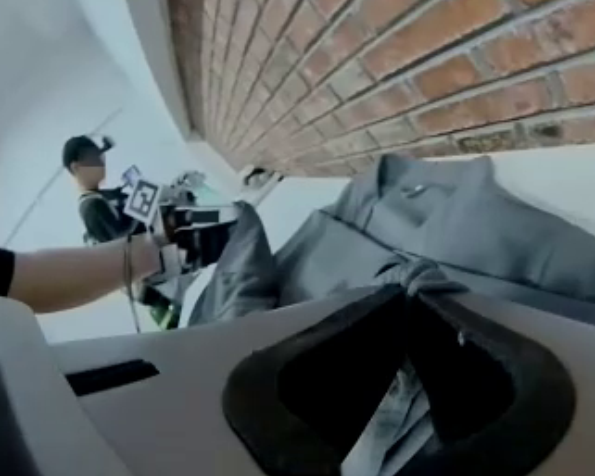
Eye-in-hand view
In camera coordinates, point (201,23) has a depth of 662 millimetres.
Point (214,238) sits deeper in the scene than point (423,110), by 130 millimetres.
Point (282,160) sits 1156 millimetres from the camera.
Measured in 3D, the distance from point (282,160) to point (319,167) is 310 millimetres.
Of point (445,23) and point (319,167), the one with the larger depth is point (319,167).
